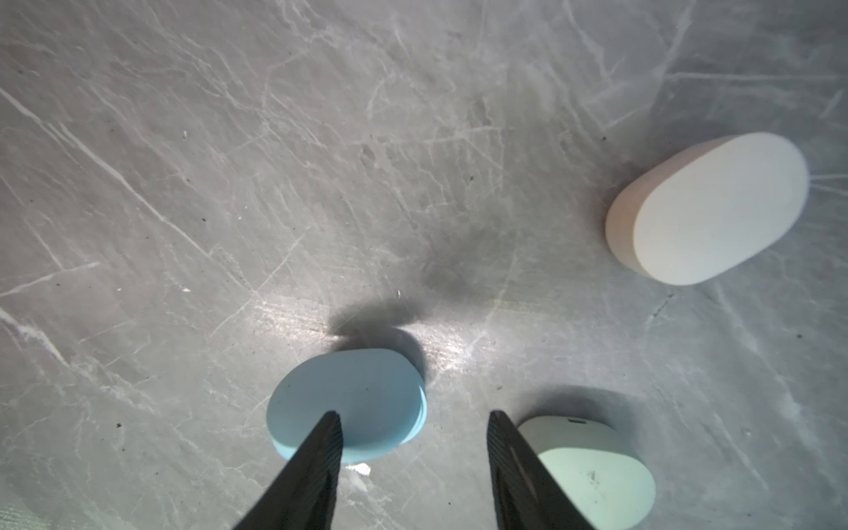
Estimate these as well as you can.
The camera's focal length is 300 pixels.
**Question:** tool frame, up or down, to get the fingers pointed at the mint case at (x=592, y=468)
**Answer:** down

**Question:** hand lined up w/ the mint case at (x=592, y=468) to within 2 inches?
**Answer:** no

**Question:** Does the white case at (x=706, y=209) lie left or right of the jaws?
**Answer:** right

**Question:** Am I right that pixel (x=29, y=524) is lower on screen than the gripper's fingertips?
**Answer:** yes

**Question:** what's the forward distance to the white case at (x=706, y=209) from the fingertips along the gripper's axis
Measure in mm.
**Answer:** 37

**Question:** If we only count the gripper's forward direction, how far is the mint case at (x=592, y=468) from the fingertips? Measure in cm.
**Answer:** 1.3

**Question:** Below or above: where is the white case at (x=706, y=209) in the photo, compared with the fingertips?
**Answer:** above

